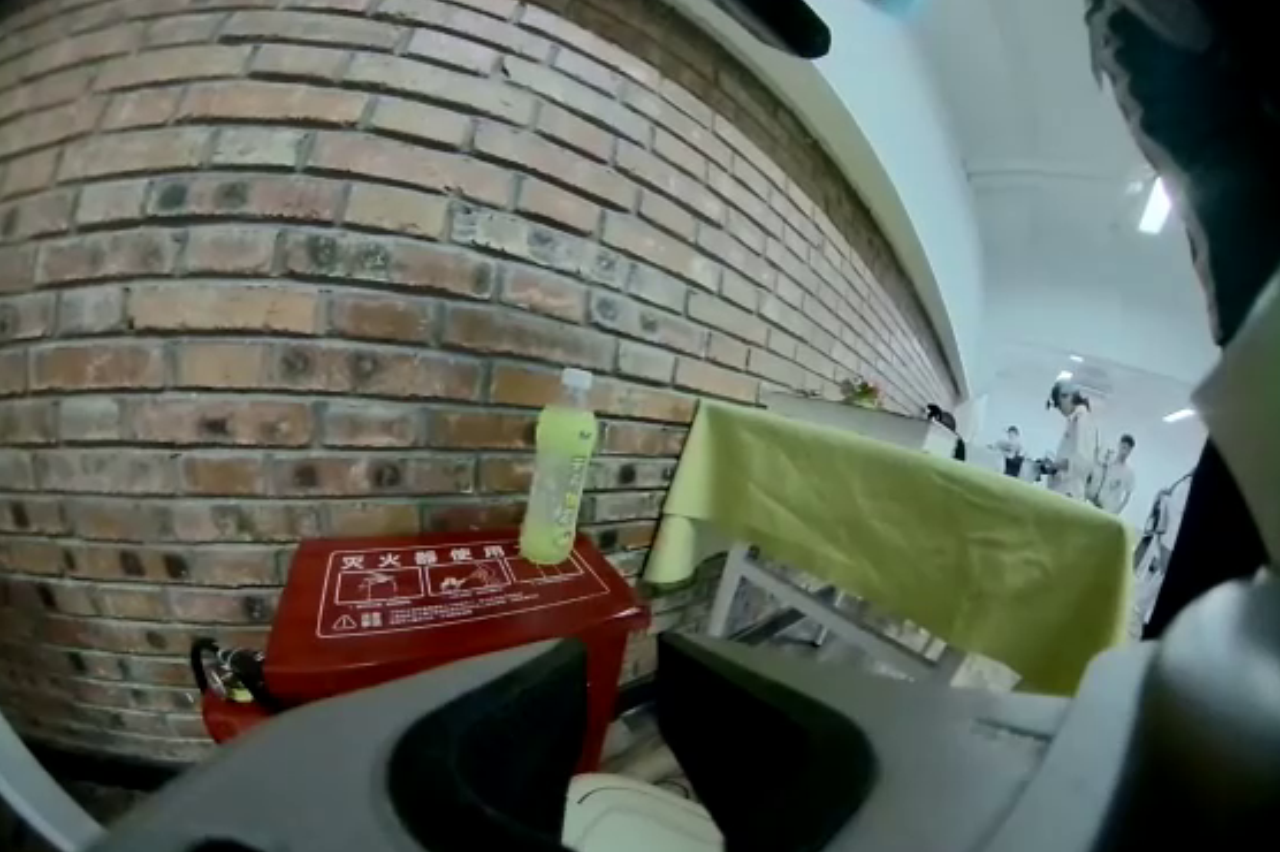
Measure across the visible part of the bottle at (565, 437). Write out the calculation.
True size ≈ 21.4 cm
Edges: (545, 562), (576, 369)
Apparent size = √((576 − 545)² + (562 − 369)²) = 195 px
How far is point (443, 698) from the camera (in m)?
0.067
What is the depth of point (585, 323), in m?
0.447
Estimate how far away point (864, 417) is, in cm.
37.0
